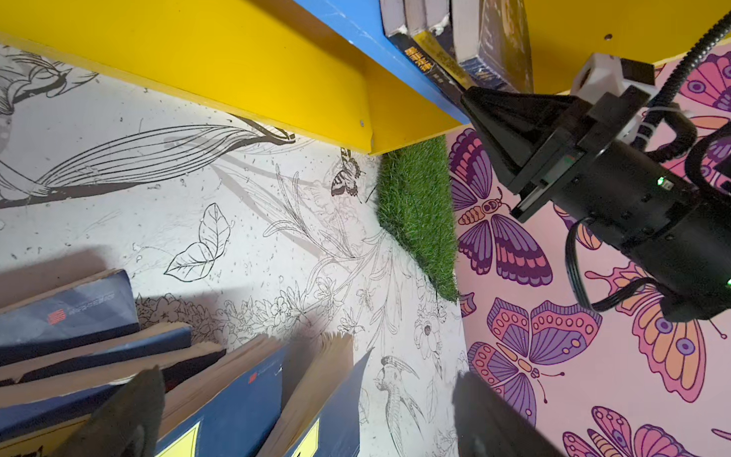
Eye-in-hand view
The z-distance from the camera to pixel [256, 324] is 28.0 cm.
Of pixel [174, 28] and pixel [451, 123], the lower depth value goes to pixel [174, 28].
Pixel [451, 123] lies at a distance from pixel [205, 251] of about 32.6 cm.
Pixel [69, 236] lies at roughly 17.0 cm from the camera.
